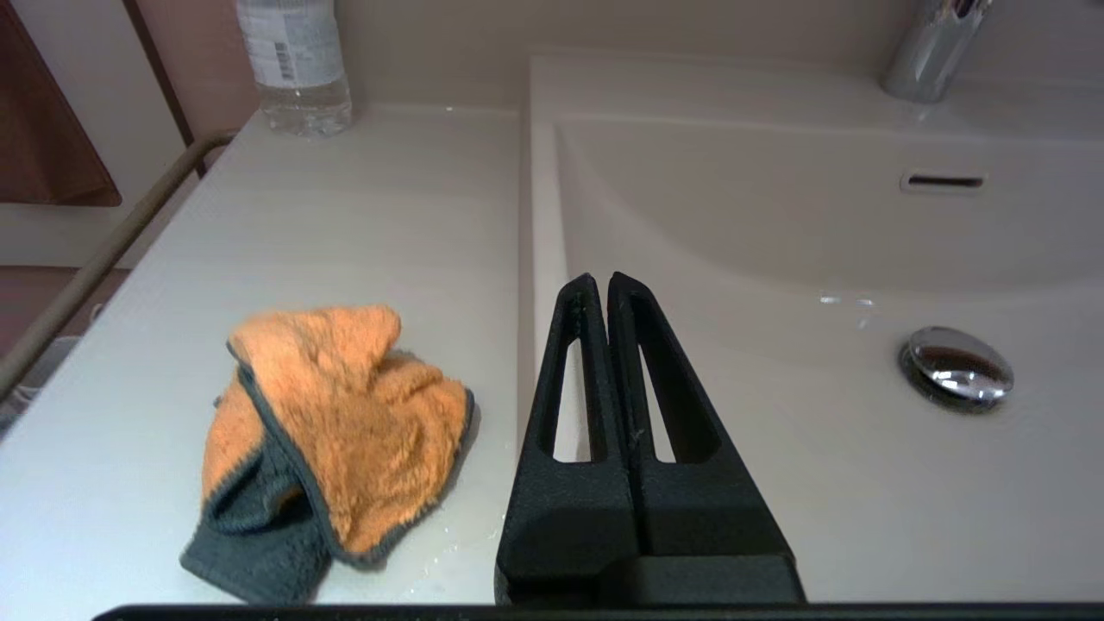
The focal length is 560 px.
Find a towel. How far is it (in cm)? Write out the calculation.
Location: (332, 431)
Edges: (209, 431), (449, 482)
Size in the image = √((449 - 209)² + (482 - 431)²) = 245 px
Real size ≈ 8.9 cm
Distance = focal length · real size / size in the image = 560 · 8.9 / 245 = 20.3 cm
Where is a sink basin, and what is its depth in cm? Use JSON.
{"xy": [775, 258], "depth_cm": 40.0}
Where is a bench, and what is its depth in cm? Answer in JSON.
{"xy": [345, 216], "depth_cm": 37.4}
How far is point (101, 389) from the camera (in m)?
0.255
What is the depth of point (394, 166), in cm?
42.3
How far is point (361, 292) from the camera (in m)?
0.320
